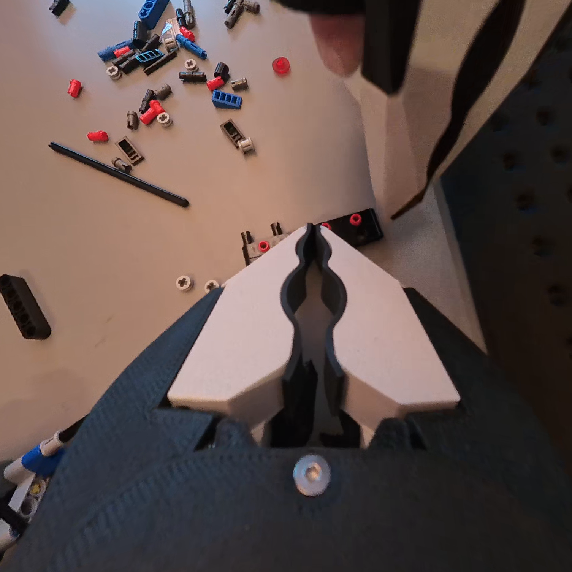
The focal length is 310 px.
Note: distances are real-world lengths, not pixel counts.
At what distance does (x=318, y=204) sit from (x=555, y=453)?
0.137 meters

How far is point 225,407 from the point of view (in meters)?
0.067

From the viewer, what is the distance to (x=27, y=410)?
0.164 metres

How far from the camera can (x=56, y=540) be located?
0.052 metres

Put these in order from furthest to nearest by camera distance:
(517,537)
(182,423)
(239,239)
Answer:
(239,239)
(182,423)
(517,537)

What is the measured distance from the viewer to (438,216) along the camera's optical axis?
0.152 m

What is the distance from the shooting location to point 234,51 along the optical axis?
19.1 centimetres

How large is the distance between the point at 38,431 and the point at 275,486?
0.528ft

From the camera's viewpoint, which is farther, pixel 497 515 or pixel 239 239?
pixel 239 239

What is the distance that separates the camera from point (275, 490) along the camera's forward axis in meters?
0.051

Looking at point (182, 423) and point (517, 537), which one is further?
point (182, 423)

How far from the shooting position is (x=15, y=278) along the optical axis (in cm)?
17.3

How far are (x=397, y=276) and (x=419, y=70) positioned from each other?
9.8cm

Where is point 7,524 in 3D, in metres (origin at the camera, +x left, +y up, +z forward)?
(0.100, -0.085, 0.130)

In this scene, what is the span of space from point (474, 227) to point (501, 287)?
0.100ft

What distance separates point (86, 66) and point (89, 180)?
8.7 centimetres

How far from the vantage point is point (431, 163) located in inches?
4.12

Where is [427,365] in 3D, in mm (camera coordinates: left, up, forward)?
(-33, -18, 70)

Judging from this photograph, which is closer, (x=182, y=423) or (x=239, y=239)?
(x=182, y=423)

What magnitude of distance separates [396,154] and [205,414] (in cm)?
8.8

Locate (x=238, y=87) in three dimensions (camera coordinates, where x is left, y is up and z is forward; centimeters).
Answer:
(2.9, 12.3, 18.2)

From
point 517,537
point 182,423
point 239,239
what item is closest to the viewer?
point 517,537

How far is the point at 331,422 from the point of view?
0.143m
